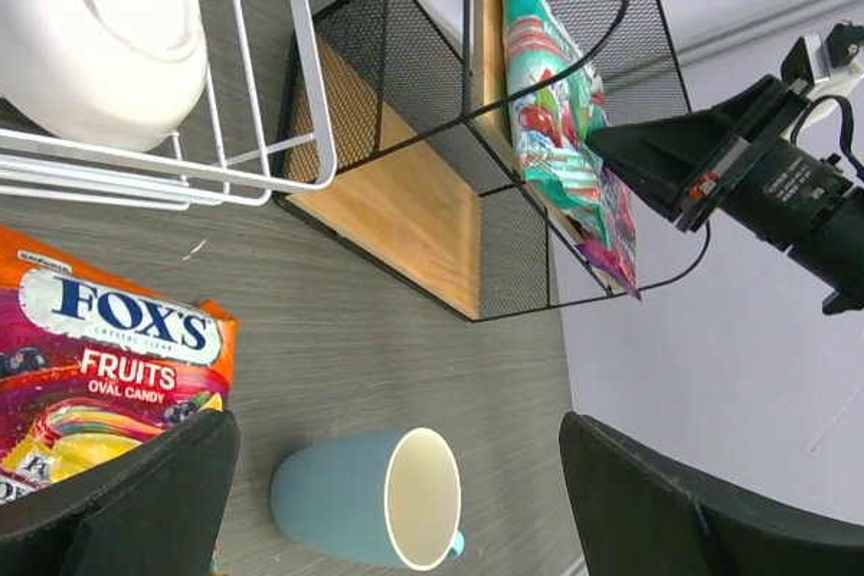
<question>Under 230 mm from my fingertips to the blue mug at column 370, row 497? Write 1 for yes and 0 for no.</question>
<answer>1</answer>
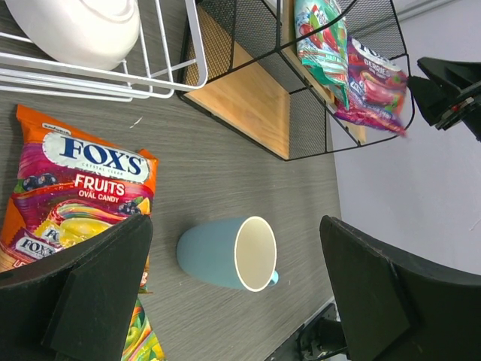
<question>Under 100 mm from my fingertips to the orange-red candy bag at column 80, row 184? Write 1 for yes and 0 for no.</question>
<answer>0</answer>
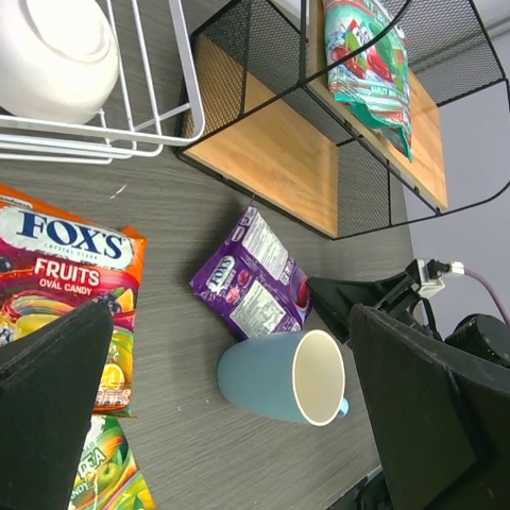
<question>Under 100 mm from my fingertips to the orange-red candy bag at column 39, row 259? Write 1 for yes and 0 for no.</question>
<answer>0</answer>
